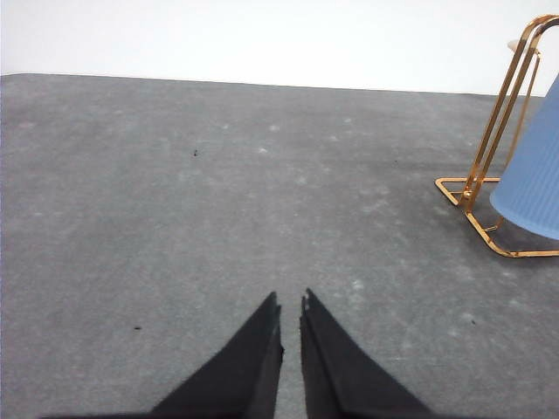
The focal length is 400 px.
Can you tell how far the point at x=476, y=389 is from the camera? Roughly is fine.

Maybe 23 centimeters.

The point at x=112, y=198 is less than 70 centimeters from camera, true? Return a boolean.

true

is the point at x=203, y=91 further away than 100 centimeters from cam
Return a boolean.

false

Which is the closer of the two, the point at x=472, y=141 or the point at x=442, y=380?

The point at x=442, y=380 is closest.

